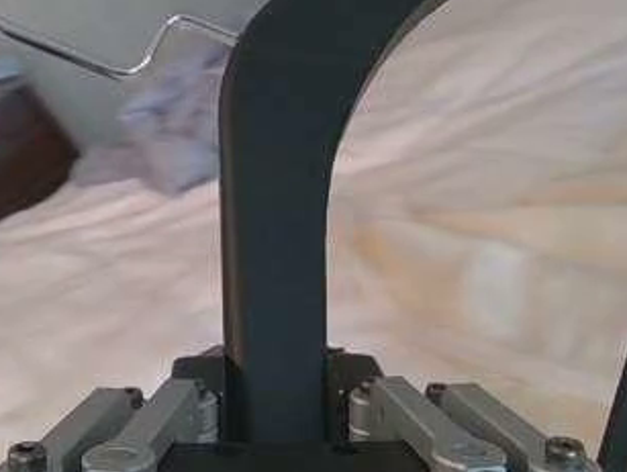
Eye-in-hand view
Operator: How far does the camera sit from the surface at 529,334? Say it as you would aloud.
Robot: Thirty-four centimetres
Operator: Estimate depth: the surface at 568,88. Say it as you would aloud.
Robot: Sixty-two centimetres
Operator: Please report the distance between the lens and the surface at 84,123. Say it as you would aloud.
Robot: Three hundred thirty-eight centimetres
